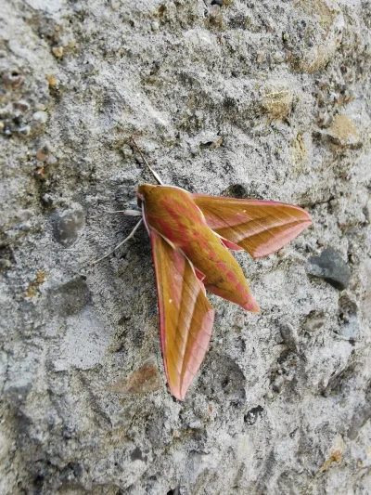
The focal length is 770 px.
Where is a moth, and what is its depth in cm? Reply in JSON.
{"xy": [204, 262], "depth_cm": 12.7}
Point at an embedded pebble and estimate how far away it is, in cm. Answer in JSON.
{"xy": [330, 268], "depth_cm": 15.2}
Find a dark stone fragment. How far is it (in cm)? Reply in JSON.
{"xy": [70, 297], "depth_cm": 12.7}
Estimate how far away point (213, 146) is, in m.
0.14
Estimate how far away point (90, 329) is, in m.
0.13
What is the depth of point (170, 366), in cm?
12.1
